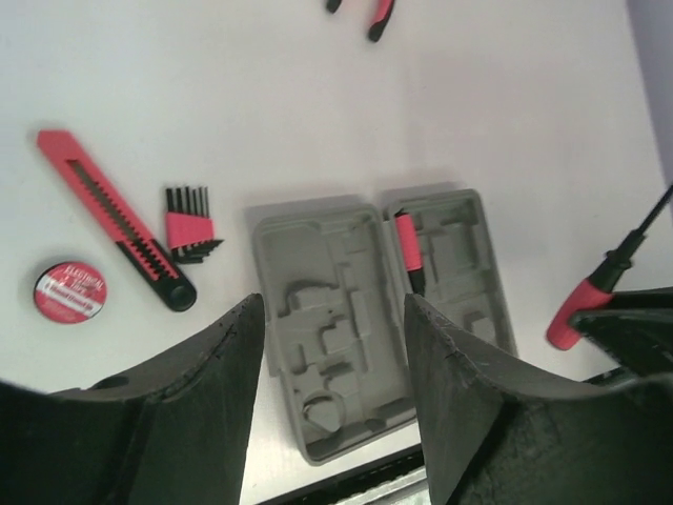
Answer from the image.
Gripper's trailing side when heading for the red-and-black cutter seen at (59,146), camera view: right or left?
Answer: Right
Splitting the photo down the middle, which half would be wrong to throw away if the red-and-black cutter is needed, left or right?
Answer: Left
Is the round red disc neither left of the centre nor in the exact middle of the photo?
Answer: No
